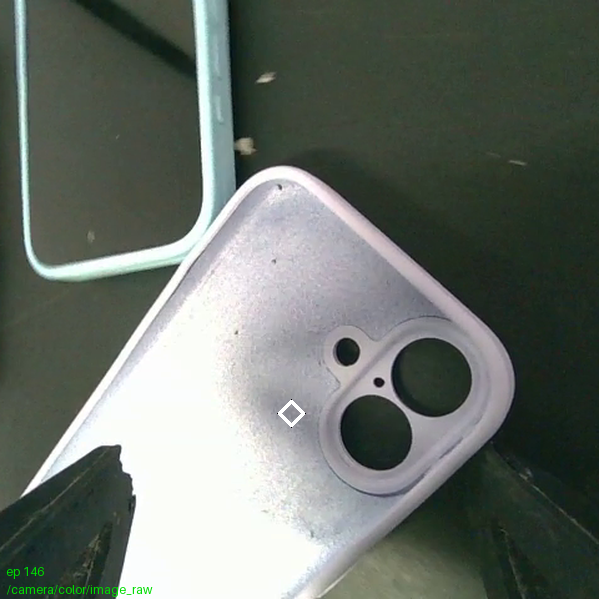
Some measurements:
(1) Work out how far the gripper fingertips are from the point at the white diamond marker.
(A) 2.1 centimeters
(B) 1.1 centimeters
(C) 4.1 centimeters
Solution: (A)
